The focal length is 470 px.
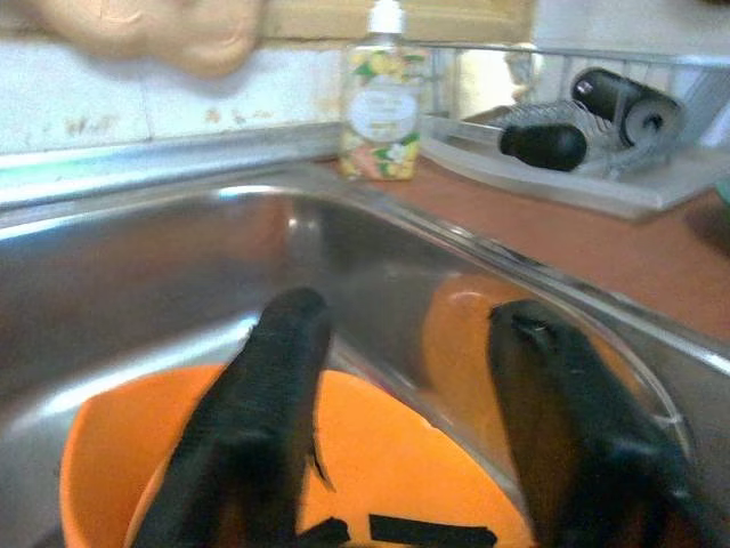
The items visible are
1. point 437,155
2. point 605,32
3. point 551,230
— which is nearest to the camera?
point 551,230

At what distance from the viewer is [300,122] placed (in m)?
0.508

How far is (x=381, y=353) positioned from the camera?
404 mm

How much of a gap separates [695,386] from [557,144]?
10.01 inches

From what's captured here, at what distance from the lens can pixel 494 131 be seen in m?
0.468

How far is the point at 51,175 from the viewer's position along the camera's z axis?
1.175 feet

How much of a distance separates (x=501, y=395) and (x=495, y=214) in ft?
1.042

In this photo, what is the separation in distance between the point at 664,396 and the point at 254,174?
35.1 centimetres

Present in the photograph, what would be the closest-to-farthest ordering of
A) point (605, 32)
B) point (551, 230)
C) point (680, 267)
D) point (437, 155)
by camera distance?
point (680, 267) → point (551, 230) → point (437, 155) → point (605, 32)

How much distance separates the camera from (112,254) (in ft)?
1.133

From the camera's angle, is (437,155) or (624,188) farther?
(437,155)

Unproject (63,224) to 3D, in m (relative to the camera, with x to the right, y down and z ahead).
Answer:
(-0.215, -0.035, 0.323)

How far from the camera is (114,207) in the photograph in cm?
34.6

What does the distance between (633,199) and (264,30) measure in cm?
37.4

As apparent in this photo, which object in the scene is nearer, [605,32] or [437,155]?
[437,155]

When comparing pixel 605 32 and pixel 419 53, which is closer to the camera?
pixel 419 53

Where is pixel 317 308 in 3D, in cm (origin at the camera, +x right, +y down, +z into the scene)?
(-1.0, 0.7, 9.2)

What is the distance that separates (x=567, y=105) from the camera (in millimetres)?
629

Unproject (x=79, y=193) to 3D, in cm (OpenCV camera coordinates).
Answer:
(-22.6, -6.3, 35.8)

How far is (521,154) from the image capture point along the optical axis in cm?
43.1

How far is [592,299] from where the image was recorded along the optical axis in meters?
0.263

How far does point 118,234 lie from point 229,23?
0.696ft

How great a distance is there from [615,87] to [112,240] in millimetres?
595
